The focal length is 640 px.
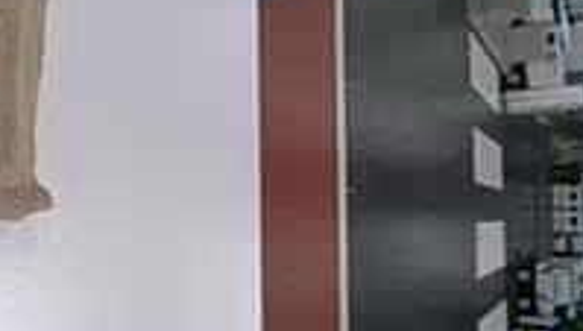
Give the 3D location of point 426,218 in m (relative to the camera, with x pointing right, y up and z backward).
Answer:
(0.916, -0.369, -4.613)

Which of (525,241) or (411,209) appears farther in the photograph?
(525,241)

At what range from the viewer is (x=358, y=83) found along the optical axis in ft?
11.199

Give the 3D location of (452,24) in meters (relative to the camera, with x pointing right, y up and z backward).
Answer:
(1.378, 1.230, -5.820)

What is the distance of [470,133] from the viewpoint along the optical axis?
625.9cm

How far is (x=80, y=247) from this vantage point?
0.331 metres

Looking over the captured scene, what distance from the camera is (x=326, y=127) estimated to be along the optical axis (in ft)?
9.720

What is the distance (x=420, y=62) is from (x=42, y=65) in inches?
176.80

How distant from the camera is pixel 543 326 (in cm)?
868.6

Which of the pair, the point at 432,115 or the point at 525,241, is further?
the point at 525,241

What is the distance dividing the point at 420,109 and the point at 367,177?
4.188ft

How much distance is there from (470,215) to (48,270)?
601.7 cm

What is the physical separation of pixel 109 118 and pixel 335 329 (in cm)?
273.6

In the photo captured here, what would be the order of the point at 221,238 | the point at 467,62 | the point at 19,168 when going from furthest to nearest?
1. the point at 467,62
2. the point at 221,238
3. the point at 19,168

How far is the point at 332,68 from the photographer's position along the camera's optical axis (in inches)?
120.99

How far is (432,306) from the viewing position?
181.72 inches

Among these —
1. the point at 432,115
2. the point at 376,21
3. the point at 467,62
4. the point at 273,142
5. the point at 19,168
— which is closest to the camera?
the point at 19,168

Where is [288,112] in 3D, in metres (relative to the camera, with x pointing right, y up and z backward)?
(-0.022, 0.213, -2.604)

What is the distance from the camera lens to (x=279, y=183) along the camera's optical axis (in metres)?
2.499

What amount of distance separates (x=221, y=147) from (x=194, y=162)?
0.037 metres

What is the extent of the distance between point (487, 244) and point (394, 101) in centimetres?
341.8

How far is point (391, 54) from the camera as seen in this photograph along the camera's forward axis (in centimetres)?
398.0
